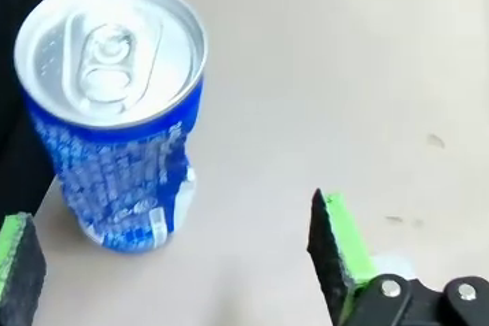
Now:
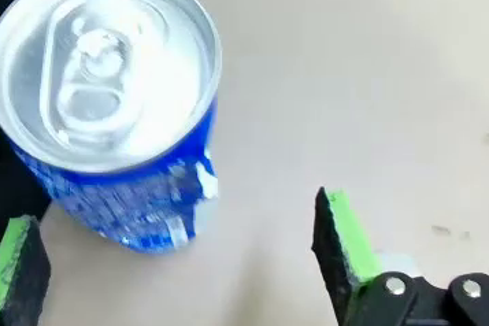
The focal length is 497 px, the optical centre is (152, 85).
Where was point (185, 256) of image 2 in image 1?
[164, 257]
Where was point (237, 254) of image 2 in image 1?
[211, 253]
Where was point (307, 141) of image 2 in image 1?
[267, 151]
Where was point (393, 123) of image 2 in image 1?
[344, 133]
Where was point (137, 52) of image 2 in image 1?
[140, 42]
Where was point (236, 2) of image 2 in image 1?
hidden
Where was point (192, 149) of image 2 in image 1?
[187, 118]
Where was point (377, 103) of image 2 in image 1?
[328, 116]
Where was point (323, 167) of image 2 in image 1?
[284, 173]
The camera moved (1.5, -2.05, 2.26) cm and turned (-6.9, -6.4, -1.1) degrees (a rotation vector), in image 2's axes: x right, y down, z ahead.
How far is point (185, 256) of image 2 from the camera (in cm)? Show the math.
In image 1: (164, 257)
Lens distortion: too large to triangulate
Depth ≈ 20.6 cm
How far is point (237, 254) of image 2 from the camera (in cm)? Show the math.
In image 1: (211, 253)
Lens distortion: too large to triangulate
Depth ≈ 20.5 cm
